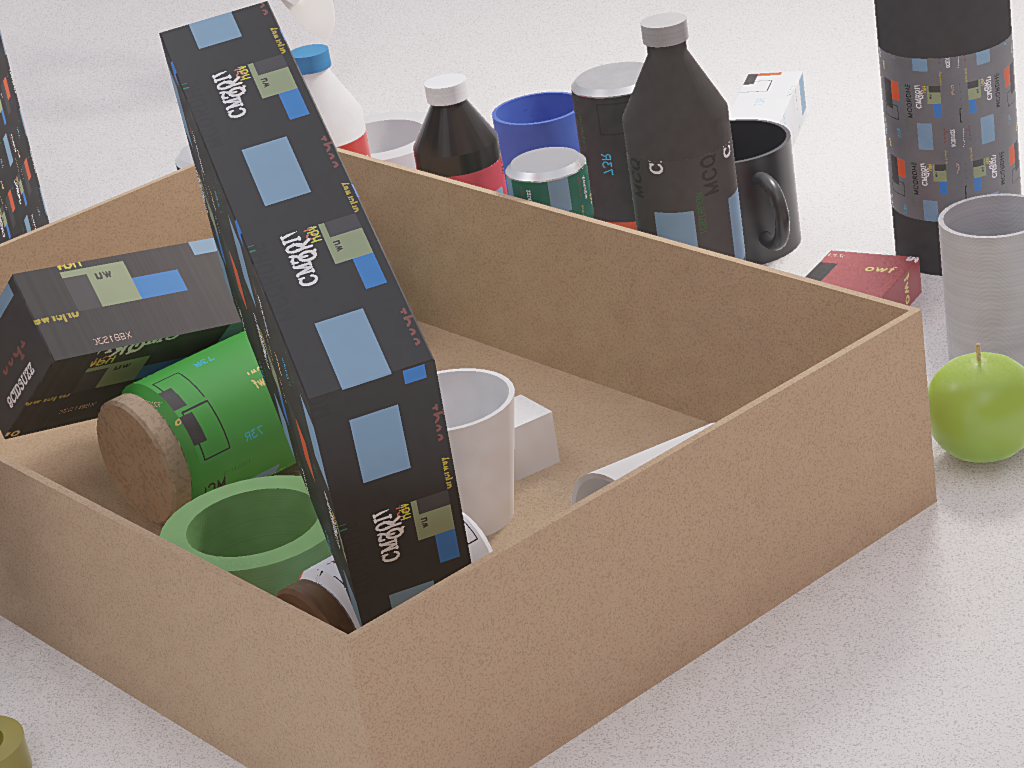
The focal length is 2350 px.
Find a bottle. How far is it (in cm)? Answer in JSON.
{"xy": [681, 146], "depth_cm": 151.1}
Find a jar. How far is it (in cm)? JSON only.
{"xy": [192, 430], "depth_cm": 138.8}
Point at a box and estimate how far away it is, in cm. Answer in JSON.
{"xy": [320, 311], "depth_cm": 108.0}
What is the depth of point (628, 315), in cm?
146.3
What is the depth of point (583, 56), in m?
2.13
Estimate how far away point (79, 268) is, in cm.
142.2
